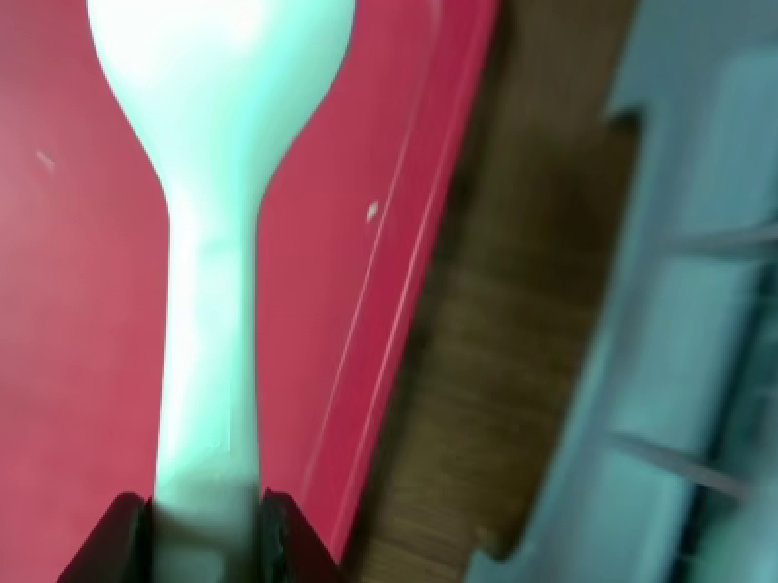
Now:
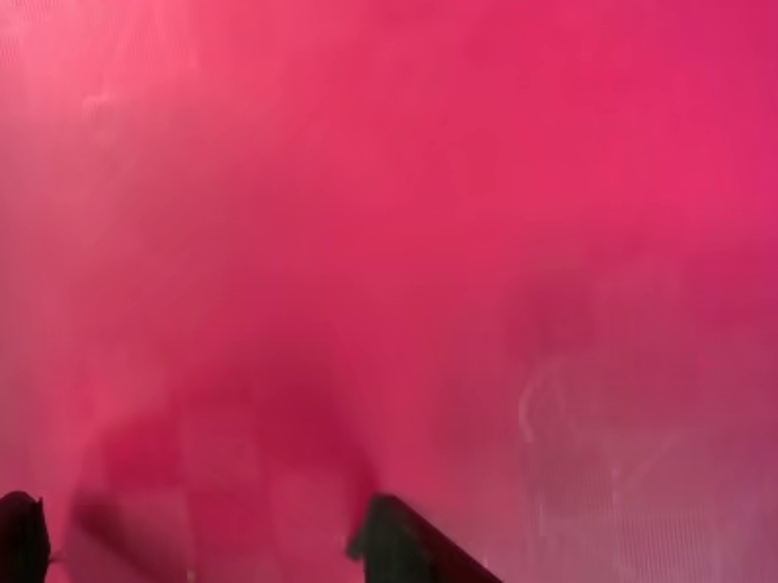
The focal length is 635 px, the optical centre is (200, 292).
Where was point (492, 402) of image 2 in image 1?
[103, 316]
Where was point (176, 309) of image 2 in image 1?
out of view
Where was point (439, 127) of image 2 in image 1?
[47, 225]
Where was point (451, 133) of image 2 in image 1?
[52, 226]
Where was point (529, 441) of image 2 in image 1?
[121, 326]
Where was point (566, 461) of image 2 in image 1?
[137, 328]
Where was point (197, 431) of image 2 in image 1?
[3, 370]
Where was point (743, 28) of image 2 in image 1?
[129, 160]
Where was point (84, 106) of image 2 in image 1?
out of view
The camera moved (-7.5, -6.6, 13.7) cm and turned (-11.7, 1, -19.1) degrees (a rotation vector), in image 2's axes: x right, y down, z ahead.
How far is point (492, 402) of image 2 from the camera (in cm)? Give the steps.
In image 1: (103, 316)
Lens distortion: small
With the camera's turn undone = (103, 316) rotated by (11.7, -1, 19.1) degrees = (109, 152)
Disparity in x = 109 - 492 = -383 px
Pixels from centre = 109 - 200 = -91 px
Depth = (focal length * move right - pixels from centre * move ahead) / disparity = (635 * (-7.5) - (-91) * 13.7) / (-383) = (-4762.5 - (-1246.7)) / (-383) = -3515.8 / (-383) = 9.2 cm
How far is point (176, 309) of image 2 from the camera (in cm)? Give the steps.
In image 1: out of view, so can't triangulate
Depth by eye ~ 9.7 cm
